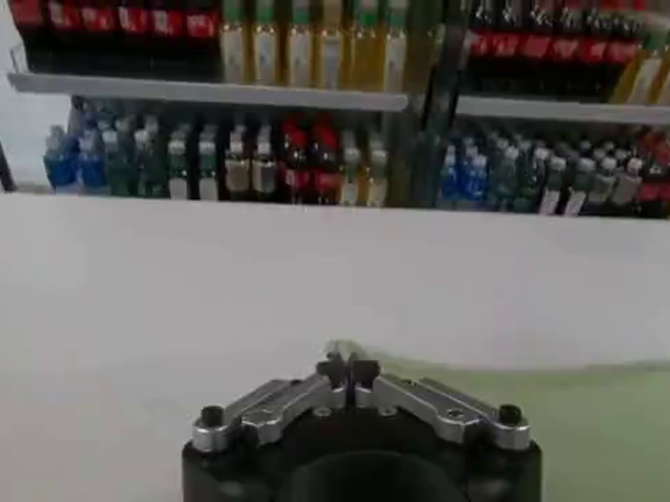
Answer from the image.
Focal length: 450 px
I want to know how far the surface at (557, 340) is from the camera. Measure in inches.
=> 12.0 in
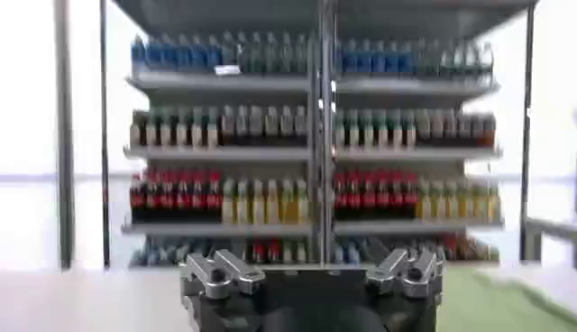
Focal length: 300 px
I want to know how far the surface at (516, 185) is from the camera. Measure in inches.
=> 80.3 in
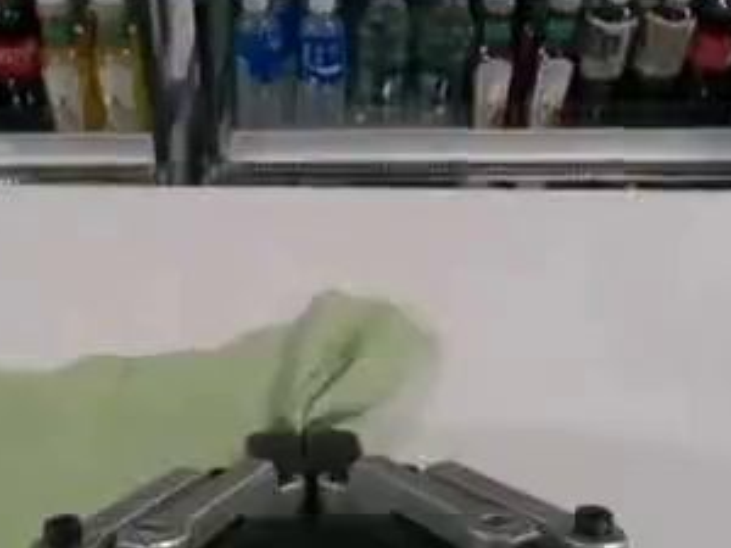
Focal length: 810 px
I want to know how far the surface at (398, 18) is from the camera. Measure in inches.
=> 39.4 in
